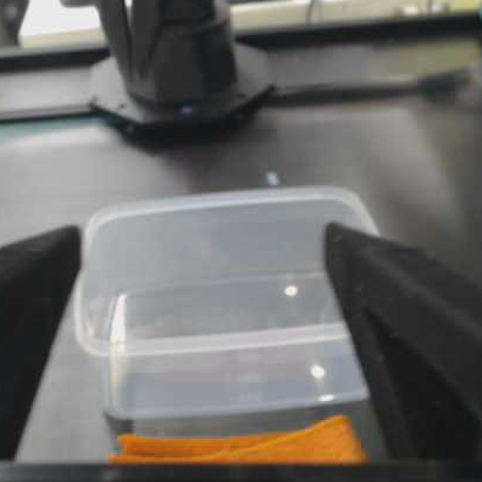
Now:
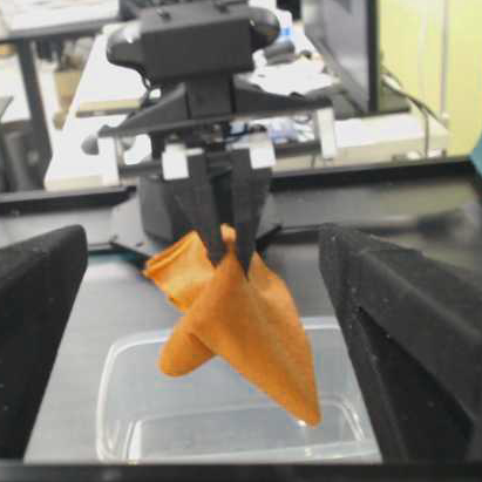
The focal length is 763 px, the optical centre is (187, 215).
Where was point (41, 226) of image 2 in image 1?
[16, 87]
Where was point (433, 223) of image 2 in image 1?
[437, 83]
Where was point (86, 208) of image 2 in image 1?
[64, 66]
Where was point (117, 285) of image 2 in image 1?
[98, 151]
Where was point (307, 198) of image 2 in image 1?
[303, 56]
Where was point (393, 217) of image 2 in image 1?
[394, 77]
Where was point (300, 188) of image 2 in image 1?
[295, 44]
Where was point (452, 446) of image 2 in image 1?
on the gripper
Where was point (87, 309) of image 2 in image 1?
[66, 176]
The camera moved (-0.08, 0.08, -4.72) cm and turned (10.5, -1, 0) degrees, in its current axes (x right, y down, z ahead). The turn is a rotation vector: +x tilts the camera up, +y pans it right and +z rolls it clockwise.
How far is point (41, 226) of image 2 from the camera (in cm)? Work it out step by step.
In image 1: (16, 87)
Lens distortion: small
Without the rotation = (16, 87) rotated by (-10.5, 1, 0) degrees = (32, 228)
Shift in x = 32 - 41 = -9 px, too small to triangulate
Depth ≈ 83.5 cm
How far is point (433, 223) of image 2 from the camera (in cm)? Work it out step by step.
In image 1: (437, 83)
Lens distortion: small
Without the rotation = (437, 83) rotated by (-10.5, 1, 0) degrees = (448, 224)
Shift in x = 448 - 433 = 15 px
Pixels from centre = 448 - 187 = 261 px
Depth = (focal length · move right - pixels from centre · move ahead) / shift = (763 · (-0.08) - 261 · (-4.72)) / 15 = (-61.04 - (-1231.92)) / 15 = 1170.88 / 15 = 78.1 cm
